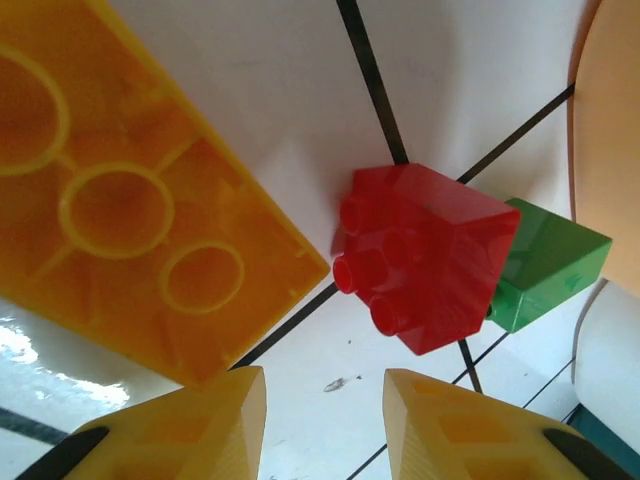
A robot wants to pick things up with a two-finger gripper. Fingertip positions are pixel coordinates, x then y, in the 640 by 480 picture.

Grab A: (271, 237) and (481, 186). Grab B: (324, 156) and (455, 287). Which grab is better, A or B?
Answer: A

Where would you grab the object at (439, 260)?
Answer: [[370, 328], [408, 117]]

